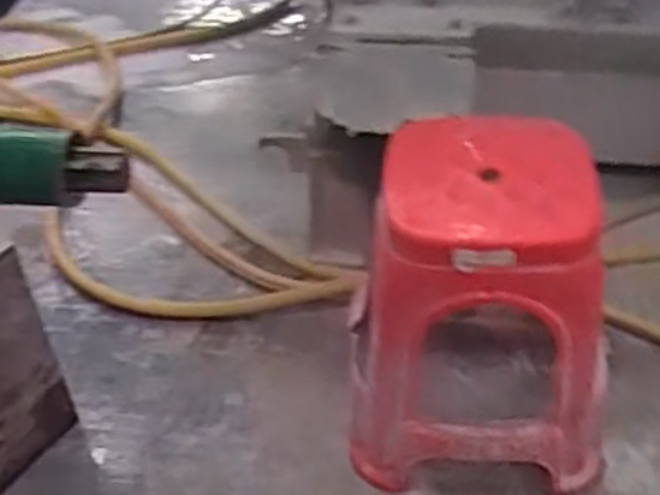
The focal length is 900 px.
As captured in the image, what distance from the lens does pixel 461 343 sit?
1.657 metres

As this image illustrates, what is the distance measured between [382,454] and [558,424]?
0.898 ft

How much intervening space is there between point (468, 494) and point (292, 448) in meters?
0.286

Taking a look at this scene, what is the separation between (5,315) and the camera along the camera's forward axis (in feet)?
4.142

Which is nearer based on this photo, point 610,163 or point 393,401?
point 393,401

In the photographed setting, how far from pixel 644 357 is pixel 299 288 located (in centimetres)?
63.2

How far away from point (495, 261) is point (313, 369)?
0.622 m

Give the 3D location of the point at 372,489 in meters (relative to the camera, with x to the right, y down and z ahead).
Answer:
(0.065, 0.376, 1.389)

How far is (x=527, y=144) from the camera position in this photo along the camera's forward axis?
1.260m

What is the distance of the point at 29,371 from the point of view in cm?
135.1

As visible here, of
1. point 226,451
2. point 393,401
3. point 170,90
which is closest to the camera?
point 393,401

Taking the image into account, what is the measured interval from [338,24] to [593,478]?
89.5 cm

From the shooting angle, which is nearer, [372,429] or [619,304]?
[372,429]

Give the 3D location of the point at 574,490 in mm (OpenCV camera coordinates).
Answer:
(376, 375, 1372)

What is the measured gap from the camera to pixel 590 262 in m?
1.145

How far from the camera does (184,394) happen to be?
1.541m

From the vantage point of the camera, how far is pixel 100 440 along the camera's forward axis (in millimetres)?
1516

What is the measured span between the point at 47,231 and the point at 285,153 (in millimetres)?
514

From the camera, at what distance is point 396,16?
1.663 metres

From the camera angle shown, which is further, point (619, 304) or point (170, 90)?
point (170, 90)

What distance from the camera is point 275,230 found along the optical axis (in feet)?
6.498

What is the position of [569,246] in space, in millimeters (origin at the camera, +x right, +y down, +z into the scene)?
(303, -1, 1130)

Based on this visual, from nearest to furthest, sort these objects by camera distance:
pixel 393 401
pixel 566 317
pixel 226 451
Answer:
pixel 566 317
pixel 393 401
pixel 226 451
